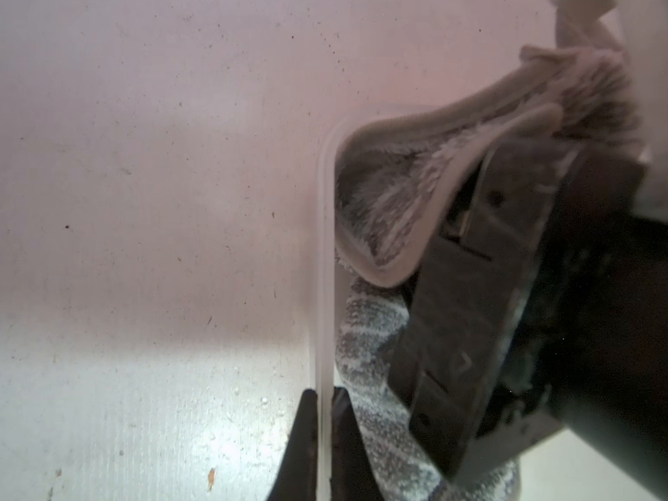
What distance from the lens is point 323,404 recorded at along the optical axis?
3.54 inches

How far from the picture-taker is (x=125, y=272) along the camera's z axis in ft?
0.43

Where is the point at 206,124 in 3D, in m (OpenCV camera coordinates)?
(-0.064, -0.059, 0.140)

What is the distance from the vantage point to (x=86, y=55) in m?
0.13

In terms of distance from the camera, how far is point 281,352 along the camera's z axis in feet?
0.49

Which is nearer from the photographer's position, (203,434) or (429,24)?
(203,434)

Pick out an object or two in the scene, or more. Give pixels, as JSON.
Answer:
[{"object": "lunch box", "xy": [323, 257]}]

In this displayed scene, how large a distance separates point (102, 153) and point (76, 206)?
0.03 metres

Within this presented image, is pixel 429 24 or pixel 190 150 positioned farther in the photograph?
pixel 429 24

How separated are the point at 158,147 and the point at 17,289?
0.08 meters

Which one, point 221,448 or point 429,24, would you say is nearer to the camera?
point 221,448

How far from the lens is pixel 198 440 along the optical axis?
0.14 meters

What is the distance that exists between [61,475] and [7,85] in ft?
0.54

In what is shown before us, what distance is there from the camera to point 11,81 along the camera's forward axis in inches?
4.79

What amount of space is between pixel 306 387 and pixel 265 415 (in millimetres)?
24

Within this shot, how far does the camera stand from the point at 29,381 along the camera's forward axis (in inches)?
4.80

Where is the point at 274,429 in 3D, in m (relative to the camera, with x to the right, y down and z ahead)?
(-0.030, 0.084, 0.147)

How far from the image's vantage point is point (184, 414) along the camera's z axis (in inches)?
5.40
